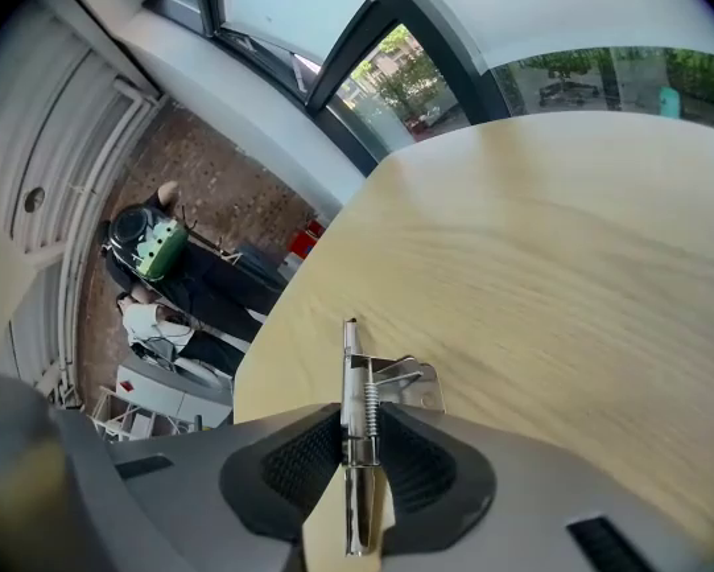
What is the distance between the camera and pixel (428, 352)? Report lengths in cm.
11.8 cm
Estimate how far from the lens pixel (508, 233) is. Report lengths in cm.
11.7 cm
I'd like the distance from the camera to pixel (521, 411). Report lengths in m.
0.064 m
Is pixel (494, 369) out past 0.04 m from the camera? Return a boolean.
true
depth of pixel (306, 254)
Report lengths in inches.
65.5 in
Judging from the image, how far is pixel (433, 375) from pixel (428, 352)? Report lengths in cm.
1.5 cm
